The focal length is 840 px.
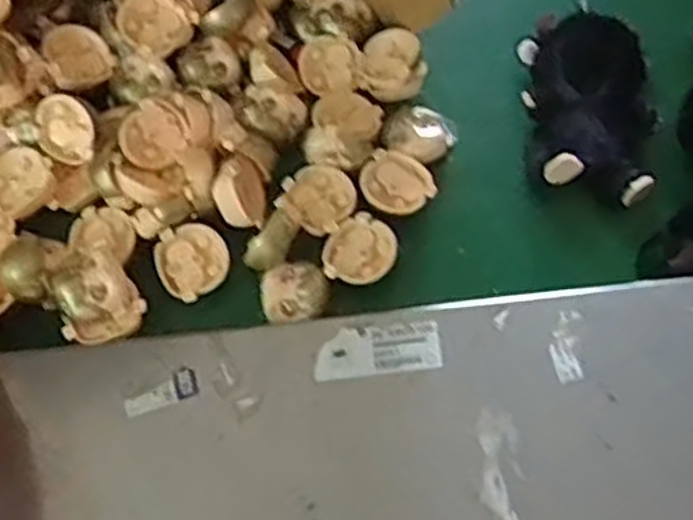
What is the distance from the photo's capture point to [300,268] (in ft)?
1.856

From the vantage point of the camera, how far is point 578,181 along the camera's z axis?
57.5cm

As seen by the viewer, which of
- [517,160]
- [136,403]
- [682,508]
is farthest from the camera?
[517,160]

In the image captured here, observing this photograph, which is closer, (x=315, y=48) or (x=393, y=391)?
(x=393, y=391)

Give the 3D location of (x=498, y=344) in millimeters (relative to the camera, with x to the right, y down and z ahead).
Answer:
(94, 52, 520)

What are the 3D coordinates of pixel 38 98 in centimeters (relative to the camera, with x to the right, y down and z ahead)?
(-22.0, -11.6, 60.1)

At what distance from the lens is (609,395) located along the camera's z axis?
19.57 inches

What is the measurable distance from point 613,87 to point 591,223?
0.104m

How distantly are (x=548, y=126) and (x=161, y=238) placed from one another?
28.3cm

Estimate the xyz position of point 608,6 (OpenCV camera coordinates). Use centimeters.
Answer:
(20.7, -20.1, 64.2)

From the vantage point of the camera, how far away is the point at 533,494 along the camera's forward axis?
0.477m

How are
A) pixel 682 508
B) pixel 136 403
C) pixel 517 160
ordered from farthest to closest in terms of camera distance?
1. pixel 517 160
2. pixel 136 403
3. pixel 682 508

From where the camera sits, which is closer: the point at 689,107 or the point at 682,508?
the point at 682,508

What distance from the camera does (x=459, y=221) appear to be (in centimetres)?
59.1

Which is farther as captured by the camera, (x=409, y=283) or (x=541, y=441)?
(x=409, y=283)

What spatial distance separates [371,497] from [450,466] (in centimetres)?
4.9

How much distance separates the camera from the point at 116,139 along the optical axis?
1.904 ft

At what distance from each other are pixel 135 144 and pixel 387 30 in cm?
20.7

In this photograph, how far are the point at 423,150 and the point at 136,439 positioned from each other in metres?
0.275

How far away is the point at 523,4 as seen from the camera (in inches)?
25.80

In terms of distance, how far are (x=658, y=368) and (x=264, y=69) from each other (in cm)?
34.0

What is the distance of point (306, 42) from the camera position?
25.86 inches

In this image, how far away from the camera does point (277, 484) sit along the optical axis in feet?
1.614
